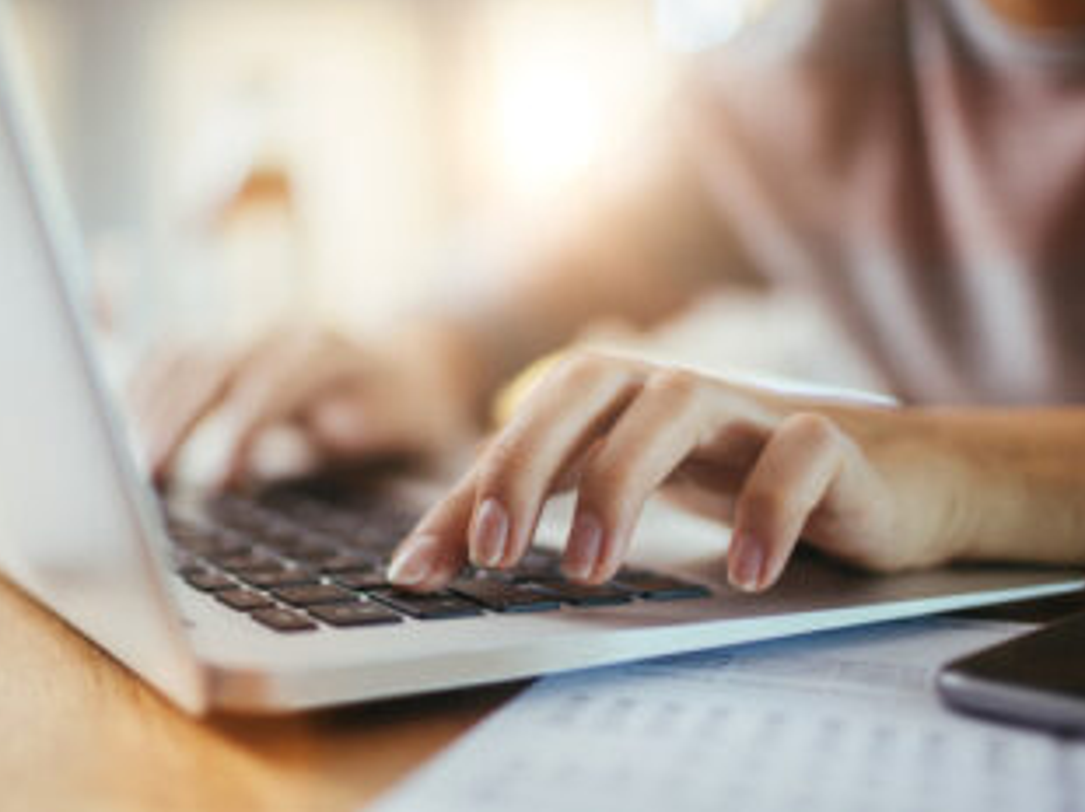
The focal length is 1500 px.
- depth at the spot at <708, 638>: 0.36 metres
- spatial distance the spot at <852, 540> to the spot at <607, 495>: 0.11 metres
- est. distance the spot at <708, 638> to the laptop keyboard at <351, 565>: 0.11 metres
- camera depth of the laptop keyboard at <351, 565>: 0.43 metres
- the spot at <852, 540> depth value: 0.44 metres
- camera-to-spot at <439, 554> distance: 0.37 metres
- camera depth of the spot at <607, 495>: 0.37 metres
